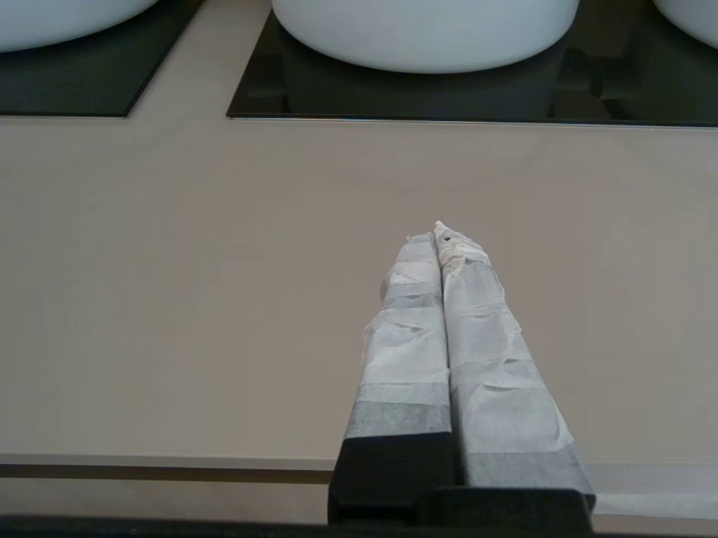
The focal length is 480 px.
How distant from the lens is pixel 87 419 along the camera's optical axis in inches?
9.42

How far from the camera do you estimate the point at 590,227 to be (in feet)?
0.949

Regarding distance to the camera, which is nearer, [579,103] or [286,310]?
[286,310]

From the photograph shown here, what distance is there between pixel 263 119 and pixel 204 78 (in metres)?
0.088

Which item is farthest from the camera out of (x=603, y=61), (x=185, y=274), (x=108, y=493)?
(x=603, y=61)

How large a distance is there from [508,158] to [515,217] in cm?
5.8

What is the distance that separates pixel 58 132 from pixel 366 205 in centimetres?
25.4

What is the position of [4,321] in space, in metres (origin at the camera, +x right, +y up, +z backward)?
(-0.194, -0.029, -0.280)

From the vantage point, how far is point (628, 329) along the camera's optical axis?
24.4 cm

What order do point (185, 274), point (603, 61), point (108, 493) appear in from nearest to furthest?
point (108, 493)
point (185, 274)
point (603, 61)

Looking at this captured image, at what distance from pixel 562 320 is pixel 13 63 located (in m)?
0.514

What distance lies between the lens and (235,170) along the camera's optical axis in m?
0.346

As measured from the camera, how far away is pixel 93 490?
8.53 inches

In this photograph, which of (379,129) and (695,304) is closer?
(695,304)

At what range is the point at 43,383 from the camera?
254 mm

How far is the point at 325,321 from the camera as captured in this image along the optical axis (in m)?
0.262

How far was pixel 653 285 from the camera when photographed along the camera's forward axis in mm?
259

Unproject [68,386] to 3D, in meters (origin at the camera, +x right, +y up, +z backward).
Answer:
(-0.144, -0.059, -0.251)

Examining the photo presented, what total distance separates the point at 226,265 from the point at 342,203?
8.3cm

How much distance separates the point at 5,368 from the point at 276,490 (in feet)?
0.530

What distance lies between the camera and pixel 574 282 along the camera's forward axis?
0.265m

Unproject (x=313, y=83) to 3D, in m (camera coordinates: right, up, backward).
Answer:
(-0.037, 0.155, -0.405)
